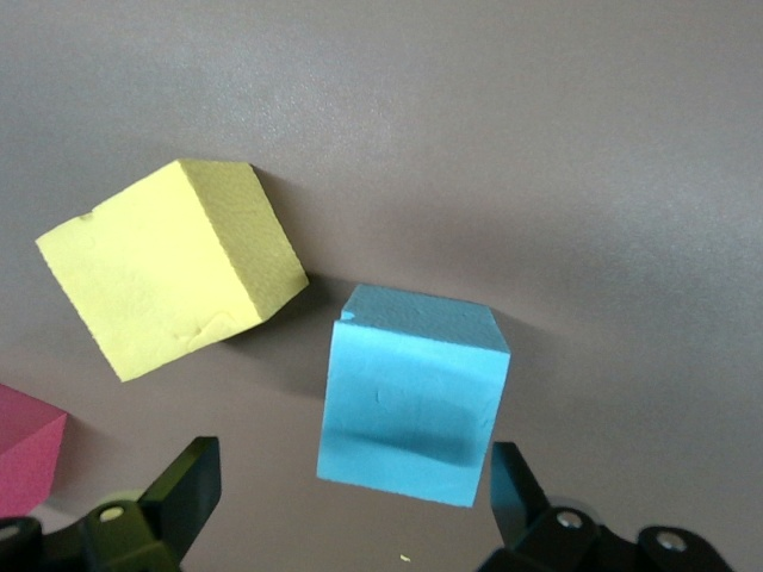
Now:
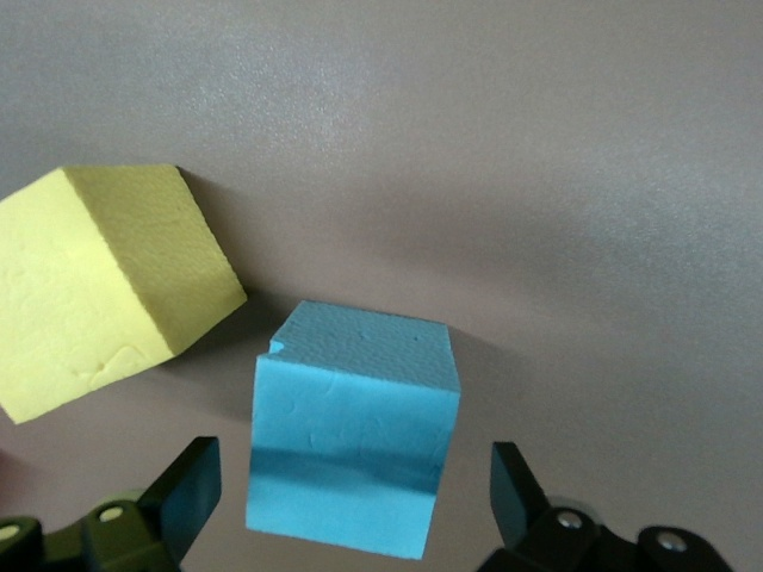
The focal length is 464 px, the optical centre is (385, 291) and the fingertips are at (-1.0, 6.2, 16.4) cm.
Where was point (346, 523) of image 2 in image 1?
[405, 473]
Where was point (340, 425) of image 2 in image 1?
[405, 383]
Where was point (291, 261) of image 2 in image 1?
[349, 249]
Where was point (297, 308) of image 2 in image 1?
[356, 289]
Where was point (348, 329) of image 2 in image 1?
[404, 306]
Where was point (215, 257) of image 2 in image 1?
[283, 244]
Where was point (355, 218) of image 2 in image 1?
[408, 210]
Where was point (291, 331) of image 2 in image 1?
[357, 305]
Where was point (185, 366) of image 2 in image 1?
[250, 344]
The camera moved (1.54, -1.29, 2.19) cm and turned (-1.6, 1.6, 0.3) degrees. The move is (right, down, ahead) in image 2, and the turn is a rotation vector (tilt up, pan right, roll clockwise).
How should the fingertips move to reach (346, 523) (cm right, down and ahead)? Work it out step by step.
In image 1: (405, 473)
Lens distortion: small
Without the rotation = (405, 473) rotated by (1.6, -1.6, -0.3) degrees = (393, 458)
Parallax in y = 458 - 523 = -65 px
Pixels from centre = 458 - 291 = 167 px
Depth = (focal length * move down - pixels from centre * move ahead) / parallax = (464 * (-1.29) - 167 * 2.19) / (-65) = (-598.56 - 365.73) / (-65) = -964.29 / (-65) = 14.8 cm
Right of the camera = (x - centre x) * depth / focal length = (346 - 385) * 14.8 / 464 = -1.2 cm
Down from the camera = (y - centre y) * depth / focal length = (523 - 291) * 14.8 / 464 = 7.4 cm
Offset = (right, down, depth) - fingertips = (-1.2, 7.4, 14.8) - (-1.0, 6.2, 16.4) = (-0.2, 1.2, -1.6) cm
Between the fingers? maybe
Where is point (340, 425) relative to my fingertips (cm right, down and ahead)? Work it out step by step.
In image 1: (405, 383)
Lens distortion: small
Without the rotation = (405, 383) rotated by (1.6, -1.6, -0.3) degrees = (392, 369)
Parallax in y = 369 - 425 = -56 px
Pixels from centre = 369 - 291 = 78 px
Depth = (focal length * move down - pixels from centre * move ahead) / parallax = (464 * (-1.29) - 78 * 2.19) / (-56) = (-598.56 - 170.82) / (-56) = -769.38 / (-56) = 13.7 cm
Right of the camera = (x - centre x) * depth / focal length = (340 - 385) * 13.7 / 464 = -1.3 cm
Down from the camera = (y - centre y) * depth / focal length = (425 - 291) * 13.7 / 464 = 4.0 cm
Offset = (right, down, depth) - fingertips = (-1.3, 4.0, 13.7) - (-1.0, 6.2, 16.4) = (-0.3, -2.2, -2.7) cm
Between the fingers? no
